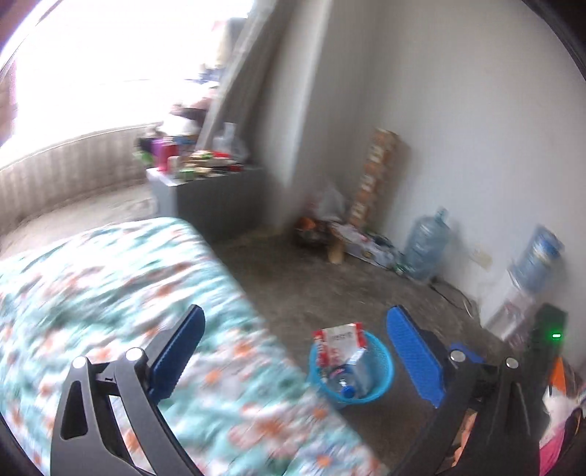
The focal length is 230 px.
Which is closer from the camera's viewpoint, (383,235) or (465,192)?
(465,192)

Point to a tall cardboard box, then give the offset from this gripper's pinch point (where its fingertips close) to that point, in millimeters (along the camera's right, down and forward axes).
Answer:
(377, 175), offset (528, -476, 1172)

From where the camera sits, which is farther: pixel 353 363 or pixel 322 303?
pixel 322 303

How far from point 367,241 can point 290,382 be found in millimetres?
1280

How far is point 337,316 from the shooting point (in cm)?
97.7

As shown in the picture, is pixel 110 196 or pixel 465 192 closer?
pixel 465 192

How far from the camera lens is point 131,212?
1345 mm

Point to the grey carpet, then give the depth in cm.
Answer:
(329,286), 113.9 cm

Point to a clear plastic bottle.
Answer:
[346, 384]

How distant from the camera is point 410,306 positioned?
3.625 ft

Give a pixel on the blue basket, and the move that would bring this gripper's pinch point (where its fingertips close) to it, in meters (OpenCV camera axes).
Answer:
(385,370), offset (0.278, 0.341, 0.437)

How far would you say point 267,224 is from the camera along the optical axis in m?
1.52

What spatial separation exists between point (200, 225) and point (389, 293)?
108.6 centimetres

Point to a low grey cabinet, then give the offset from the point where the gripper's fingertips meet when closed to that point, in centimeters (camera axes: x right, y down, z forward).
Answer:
[219,193], offset (-37.7, -30.1, 95.7)

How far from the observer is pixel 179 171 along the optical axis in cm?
91.3

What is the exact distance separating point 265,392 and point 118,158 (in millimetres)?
2299

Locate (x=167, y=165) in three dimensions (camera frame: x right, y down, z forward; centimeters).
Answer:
(-62.0, -39.8, 93.4)

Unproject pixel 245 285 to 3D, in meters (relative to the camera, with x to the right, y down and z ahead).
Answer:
(-0.226, 0.183, 1.032)

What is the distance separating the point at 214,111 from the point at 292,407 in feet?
4.61

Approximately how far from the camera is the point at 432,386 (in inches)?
2.38

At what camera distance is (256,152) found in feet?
4.62

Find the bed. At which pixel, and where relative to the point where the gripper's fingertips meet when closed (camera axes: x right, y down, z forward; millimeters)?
[109, 278], offset (-288, 15, 134)

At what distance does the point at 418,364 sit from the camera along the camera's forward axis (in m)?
0.08
